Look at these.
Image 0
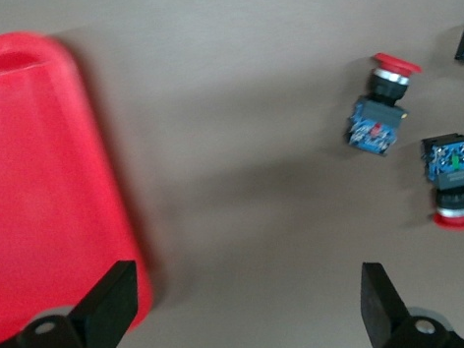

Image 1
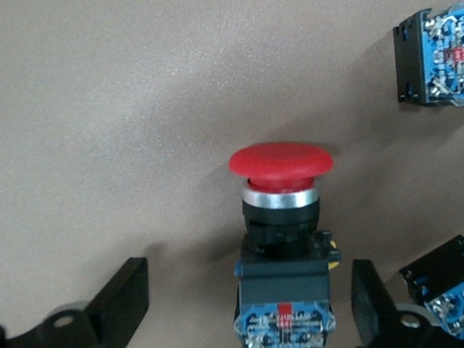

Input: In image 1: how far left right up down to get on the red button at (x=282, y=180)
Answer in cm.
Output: Aiming the tool tip at the red button at (x=282, y=180) without moving forward requires 1.3 cm right and 4.6 cm up.
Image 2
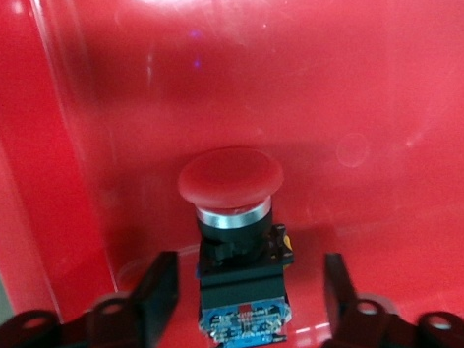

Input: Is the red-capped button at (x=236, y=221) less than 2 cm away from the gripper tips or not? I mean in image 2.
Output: No.
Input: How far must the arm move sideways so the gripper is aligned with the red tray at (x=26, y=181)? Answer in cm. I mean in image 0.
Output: The arm's lateral step to align the jaws with the red tray at (x=26, y=181) is 20.7 cm left.
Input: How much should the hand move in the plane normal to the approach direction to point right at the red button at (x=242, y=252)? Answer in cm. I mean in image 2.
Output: The horizontal and vertical correction to target the red button at (x=242, y=252) is 0.1 cm left and 1.9 cm up.
